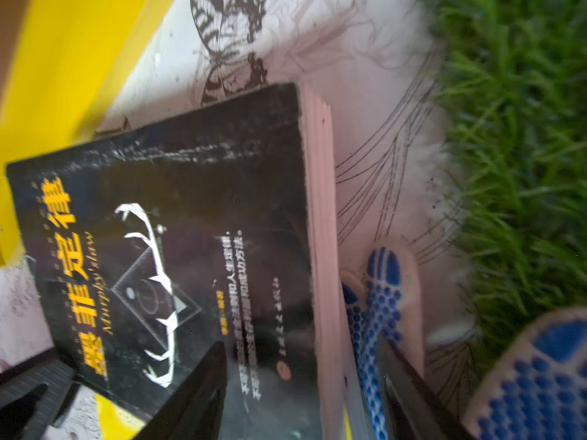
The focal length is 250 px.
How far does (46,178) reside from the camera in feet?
0.490

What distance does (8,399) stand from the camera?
16.3 cm

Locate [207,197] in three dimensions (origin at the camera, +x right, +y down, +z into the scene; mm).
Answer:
(-33, -8, 95)

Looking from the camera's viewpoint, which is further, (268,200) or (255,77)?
(255,77)

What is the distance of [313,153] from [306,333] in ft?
0.180

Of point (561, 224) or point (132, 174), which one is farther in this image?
point (132, 174)

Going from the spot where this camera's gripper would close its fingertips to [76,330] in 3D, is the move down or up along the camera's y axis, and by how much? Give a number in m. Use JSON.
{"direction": "down", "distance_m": 0.021}

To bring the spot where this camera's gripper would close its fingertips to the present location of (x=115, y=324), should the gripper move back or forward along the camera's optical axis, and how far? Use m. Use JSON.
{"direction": "forward", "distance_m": 0.052}

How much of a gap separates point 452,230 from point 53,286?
0.779ft

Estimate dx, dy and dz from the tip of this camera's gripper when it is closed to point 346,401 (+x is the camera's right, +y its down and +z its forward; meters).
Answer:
(0.019, 0.018, 0.002)

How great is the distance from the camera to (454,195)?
94 millimetres

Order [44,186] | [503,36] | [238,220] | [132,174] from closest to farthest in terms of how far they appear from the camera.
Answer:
[503,36]
[238,220]
[132,174]
[44,186]

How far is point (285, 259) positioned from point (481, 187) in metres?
0.062

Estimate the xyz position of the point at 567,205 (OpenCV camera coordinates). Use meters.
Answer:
(0.067, -0.003, 0.059)

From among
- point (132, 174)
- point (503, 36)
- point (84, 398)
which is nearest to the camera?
point (503, 36)

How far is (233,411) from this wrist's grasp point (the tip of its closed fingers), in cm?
4.0

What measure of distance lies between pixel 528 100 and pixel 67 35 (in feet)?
0.933

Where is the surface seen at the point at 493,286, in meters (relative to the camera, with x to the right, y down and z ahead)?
(0.059, 0.018, 0.072)

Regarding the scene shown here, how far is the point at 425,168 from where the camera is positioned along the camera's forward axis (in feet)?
0.320

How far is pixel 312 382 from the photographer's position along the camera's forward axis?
3.32 inches

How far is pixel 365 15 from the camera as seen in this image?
3.95 inches

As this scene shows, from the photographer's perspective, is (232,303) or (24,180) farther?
(24,180)

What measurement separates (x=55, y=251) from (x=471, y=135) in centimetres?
22.4

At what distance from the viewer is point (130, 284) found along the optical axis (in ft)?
0.435

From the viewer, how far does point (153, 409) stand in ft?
0.462

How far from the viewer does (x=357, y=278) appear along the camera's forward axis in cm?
11.7

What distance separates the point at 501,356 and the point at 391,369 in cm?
3.1
